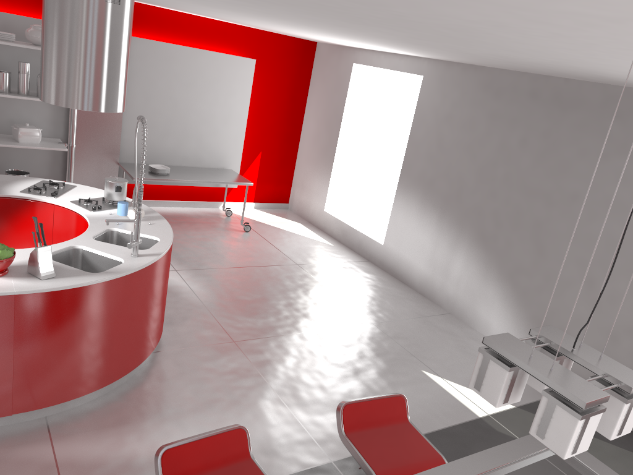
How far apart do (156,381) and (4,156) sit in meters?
3.90

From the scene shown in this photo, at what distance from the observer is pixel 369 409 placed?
2632mm

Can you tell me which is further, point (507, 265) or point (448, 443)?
point (507, 265)

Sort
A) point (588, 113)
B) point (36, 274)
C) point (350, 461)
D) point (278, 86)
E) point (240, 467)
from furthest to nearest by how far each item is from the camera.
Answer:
1. point (278, 86)
2. point (588, 113)
3. point (350, 461)
4. point (36, 274)
5. point (240, 467)

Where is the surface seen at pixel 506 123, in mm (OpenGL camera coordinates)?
(1872, 1123, -5399)

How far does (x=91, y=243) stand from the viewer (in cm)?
374

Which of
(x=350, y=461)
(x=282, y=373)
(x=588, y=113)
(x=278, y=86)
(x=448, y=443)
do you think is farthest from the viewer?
(x=278, y=86)

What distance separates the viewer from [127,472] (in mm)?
3040

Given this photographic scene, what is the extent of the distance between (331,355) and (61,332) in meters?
2.25

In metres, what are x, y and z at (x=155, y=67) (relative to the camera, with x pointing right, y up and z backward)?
(-1.99, 2.09, -6.76)

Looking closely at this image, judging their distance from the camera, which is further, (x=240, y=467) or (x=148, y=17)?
(x=148, y=17)

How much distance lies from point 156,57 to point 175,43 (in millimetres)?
477

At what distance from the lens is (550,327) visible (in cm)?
159

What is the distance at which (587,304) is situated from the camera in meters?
4.74

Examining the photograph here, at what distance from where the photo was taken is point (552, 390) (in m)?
1.31

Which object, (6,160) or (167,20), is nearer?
(6,160)

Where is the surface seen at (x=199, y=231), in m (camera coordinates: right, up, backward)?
(-1.50, 0.08, -7.06)

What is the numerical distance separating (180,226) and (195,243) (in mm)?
622

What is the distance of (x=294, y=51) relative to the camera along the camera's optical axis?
800 cm

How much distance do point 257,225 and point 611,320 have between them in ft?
15.3

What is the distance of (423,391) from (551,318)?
4.95 feet

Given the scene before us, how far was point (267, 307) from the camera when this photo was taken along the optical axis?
5.33 metres

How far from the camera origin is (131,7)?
166 inches
